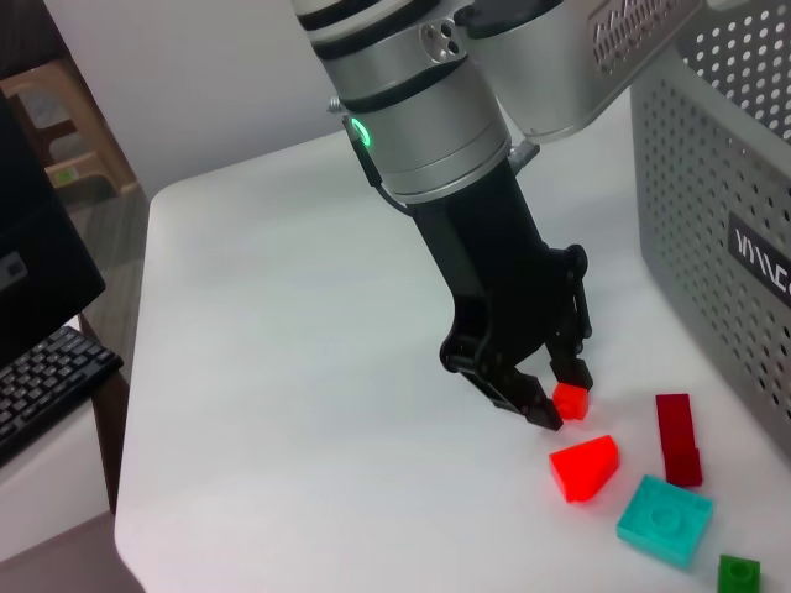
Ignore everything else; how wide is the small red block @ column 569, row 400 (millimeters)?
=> I'd say 17 mm.
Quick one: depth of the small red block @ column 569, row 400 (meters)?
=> 0.385 m, roughly.
